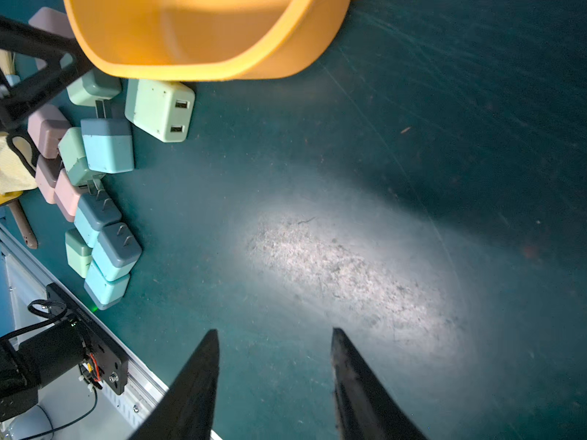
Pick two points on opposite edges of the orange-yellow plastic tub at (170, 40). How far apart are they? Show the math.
Physical size ≈ 14.3 cm
Edges: (77, 40), (331, 40)
Size in the image = 331 - 77 = 254 px
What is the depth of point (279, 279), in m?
0.19
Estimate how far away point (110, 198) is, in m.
0.27
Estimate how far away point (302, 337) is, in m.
0.19
